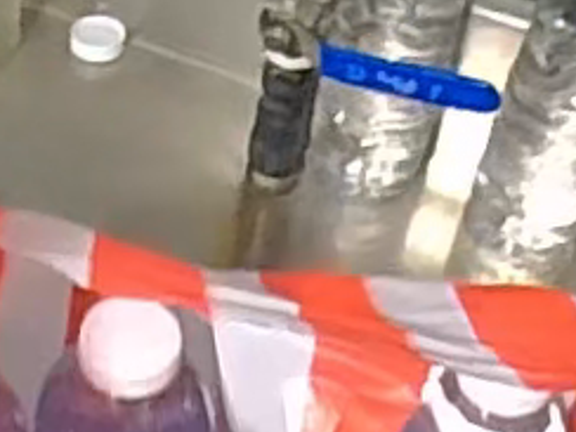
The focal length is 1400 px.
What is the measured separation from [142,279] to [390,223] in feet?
1.46

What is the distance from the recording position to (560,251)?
29.43 inches

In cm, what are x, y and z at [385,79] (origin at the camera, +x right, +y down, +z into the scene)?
(4.4, -6.1, 62.3)

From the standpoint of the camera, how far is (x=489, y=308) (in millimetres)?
427

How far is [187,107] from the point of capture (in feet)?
2.74

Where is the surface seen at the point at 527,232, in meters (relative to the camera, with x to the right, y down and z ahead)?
(0.125, 0.008, 0.745)

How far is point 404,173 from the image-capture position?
0.76m

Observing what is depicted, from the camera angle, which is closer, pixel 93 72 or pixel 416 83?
pixel 416 83

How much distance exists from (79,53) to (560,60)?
0.930ft

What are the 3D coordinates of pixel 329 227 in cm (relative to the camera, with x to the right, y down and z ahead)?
(2.3, 0.6, 77.9)

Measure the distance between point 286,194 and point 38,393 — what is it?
33.9 cm

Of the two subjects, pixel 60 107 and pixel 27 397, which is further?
pixel 60 107

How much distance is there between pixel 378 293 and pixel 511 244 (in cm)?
31.9

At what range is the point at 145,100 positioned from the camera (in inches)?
32.88

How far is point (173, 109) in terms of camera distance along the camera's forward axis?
83.9 cm

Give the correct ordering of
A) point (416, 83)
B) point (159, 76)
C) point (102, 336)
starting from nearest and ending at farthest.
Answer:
point (102, 336) < point (416, 83) < point (159, 76)

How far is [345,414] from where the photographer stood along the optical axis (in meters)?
0.35

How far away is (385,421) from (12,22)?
493 millimetres

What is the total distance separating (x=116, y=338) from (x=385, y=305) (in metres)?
0.08

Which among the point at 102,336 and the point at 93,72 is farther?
the point at 93,72

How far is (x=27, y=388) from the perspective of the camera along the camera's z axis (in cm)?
45.5

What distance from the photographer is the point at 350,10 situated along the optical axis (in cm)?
69.1

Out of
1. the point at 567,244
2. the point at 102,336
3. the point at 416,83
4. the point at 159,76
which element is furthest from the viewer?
the point at 159,76
